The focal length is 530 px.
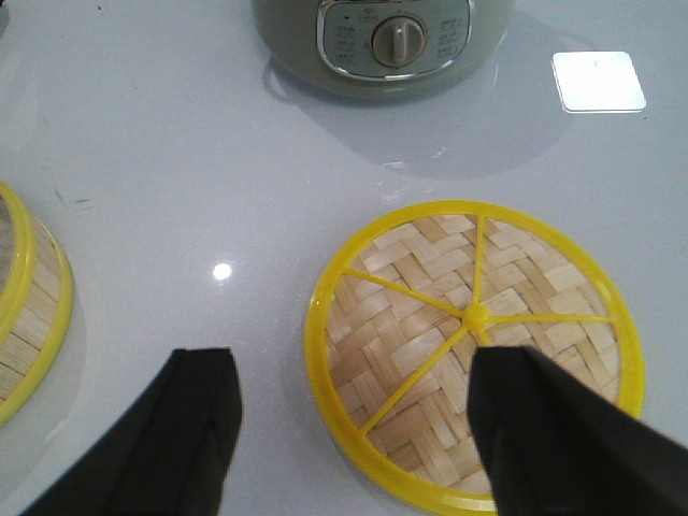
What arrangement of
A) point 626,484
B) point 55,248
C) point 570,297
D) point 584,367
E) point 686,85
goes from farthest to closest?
point 686,85 > point 55,248 > point 570,297 > point 584,367 > point 626,484

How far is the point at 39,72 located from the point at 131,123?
129mm

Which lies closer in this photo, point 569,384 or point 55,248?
point 569,384

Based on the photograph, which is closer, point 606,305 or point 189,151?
point 606,305

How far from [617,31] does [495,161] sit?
0.725 feet

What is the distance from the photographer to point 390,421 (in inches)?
12.57

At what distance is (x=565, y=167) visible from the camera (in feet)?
1.48

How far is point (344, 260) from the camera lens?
1.265 ft

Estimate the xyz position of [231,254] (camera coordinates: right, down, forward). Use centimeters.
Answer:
(-8.5, 0.7, 41.6)

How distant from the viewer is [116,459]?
7.5 cm

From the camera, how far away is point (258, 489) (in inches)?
12.89

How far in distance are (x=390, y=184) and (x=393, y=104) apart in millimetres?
94

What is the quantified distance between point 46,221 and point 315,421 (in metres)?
0.28

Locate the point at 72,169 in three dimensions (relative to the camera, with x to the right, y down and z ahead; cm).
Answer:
(-23.4, -6.7, 46.6)

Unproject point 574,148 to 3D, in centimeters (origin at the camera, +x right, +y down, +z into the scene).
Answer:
(20.2, -8.4, 46.1)

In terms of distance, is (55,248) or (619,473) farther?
(55,248)

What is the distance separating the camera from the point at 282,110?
1.631 ft

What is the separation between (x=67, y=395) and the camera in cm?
36.2

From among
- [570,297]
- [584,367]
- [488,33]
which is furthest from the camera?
[488,33]

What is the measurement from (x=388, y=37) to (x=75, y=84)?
0.32 m

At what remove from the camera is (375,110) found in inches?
19.41

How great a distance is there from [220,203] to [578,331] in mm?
287

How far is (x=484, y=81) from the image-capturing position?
0.51 metres
